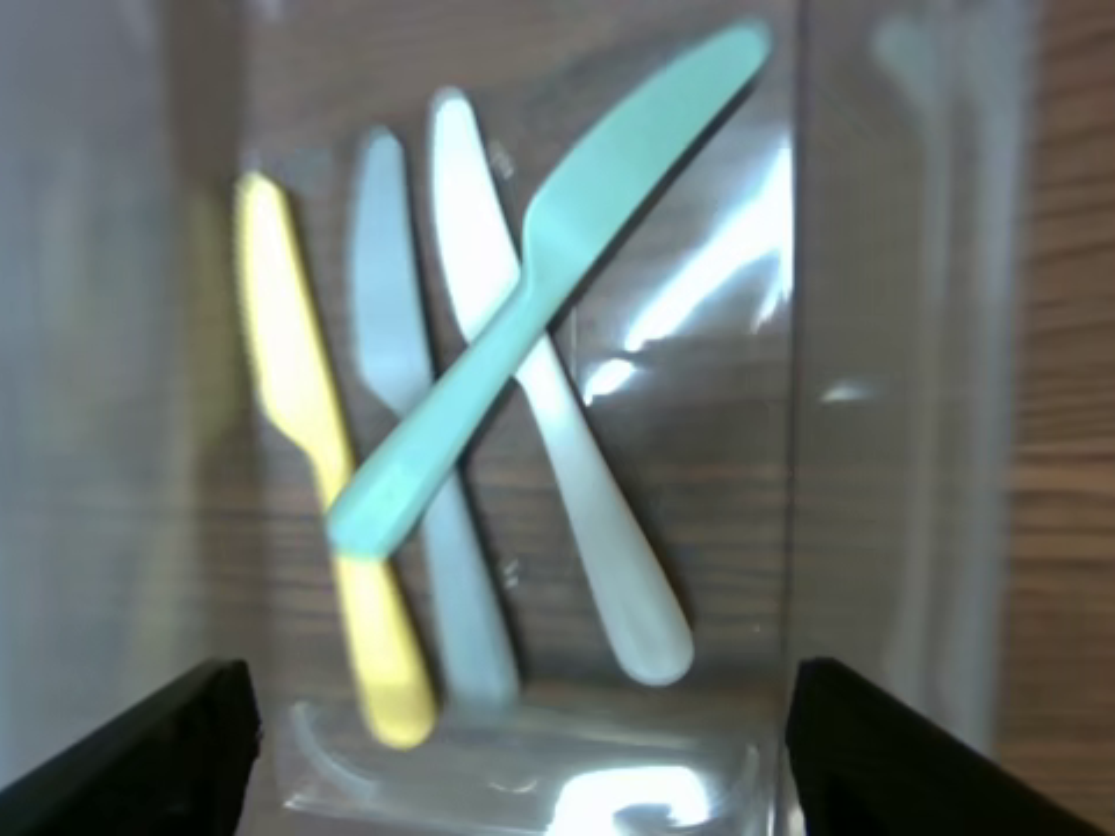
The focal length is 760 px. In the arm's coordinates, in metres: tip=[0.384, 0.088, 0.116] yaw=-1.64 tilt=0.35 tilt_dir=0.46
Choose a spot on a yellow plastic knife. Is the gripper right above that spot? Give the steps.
Yellow plastic knife: pixel (289, 356)
Spot straight below the gripper: (592, 486)
Offset right in the picture ≈ -0.092 m
Offset up in the picture ≈ 0.036 m
Picture right, in the arm's axes = (cos(yaw), sin(yaw)) = (cos(-1.64), sin(-1.64)) = (-0.069, -0.998)
Picture up, in the arm's axes = (-sin(yaw), cos(yaw)) = (0.998, -0.069)
Move = offset right × picture right + offset up × picture up = -0.092 × (-0.069, -0.998) + 0.036 × (0.998, -0.069) = (0.042, 0.089) m
Target = tip + move = (0.384, 0.088) + (0.042, 0.089) = (0.426, 0.177) m
Distance to move = √(0.042² + 0.089²) = 0.098 m
Lined up (within 0.02 m)? 0.098 ≥ 0.02, so no
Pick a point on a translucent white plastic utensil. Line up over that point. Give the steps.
Translucent white plastic utensil: pixel (644, 623)
Spot straight below the gripper: (592, 486)
Offset right in the picture ≈ 0.016 m
Offset up in the picture ≈ -0.039 m
Picture right, in the arm's axes = (cos(yaw), sin(yaw)) = (cos(-1.64), sin(-1.64)) = (-0.069, -0.998)
Picture up, in the arm's axes = (-sin(yaw), cos(yaw)) = (0.998, -0.069)
Move = offset right × picture right + offset up × picture up = 0.016 × (-0.069, -0.998) + (-0.039) × (0.998, -0.069) = (-0.040, -0.013) m
Target = tip + move = (0.384, 0.088) + (-0.040, -0.013) = (0.344, 0.075) m
Distance to move = √((-0.040)² + (-0.013)²) = 0.042 m
Lined up before the move (within 0.02 m)? 0.042 ≥ 0.02, so no
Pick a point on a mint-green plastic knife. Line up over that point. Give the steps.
Mint-green plastic knife: pixel (614, 170)
Spot straight below the gripper: (592, 486)
Offset right in the picture ≈ 0.004 m
Offset up in the picture ≈ 0.087 m
Picture right, in the arm's axes = (cos(yaw), sin(yaw)) = (cos(-1.64), sin(-1.64)) = (-0.069, -0.998)
Picture up, in the arm's axes = (-sin(yaw), cos(yaw)) = (0.998, -0.069)
Move = offset right × picture right + offset up × picture up = 0.004 × (-0.069, -0.998) + 0.087 × (0.998, -0.069) = (0.087, -0.010) m
Target = tip + move = (0.384, 0.088) + (0.087, -0.010) = (0.471, 0.078) m
Distance to move = √(0.087² + (-0.010)²) = 0.088 m
Lined up before the move (within 0.02 m)? 0.088 ≥ 0.02, so no
